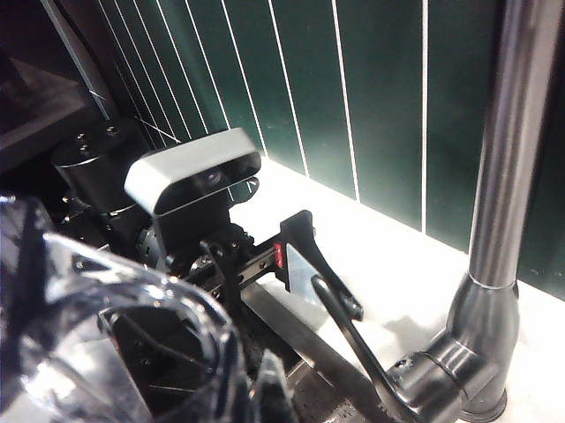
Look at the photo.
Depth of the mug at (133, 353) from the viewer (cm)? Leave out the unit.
16.1
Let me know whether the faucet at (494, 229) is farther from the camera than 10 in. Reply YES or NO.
NO
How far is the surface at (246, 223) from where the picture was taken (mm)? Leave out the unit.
521
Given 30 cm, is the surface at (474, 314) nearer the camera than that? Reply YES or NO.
YES
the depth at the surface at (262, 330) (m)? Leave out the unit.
0.404
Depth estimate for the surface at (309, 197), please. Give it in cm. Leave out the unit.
48.4
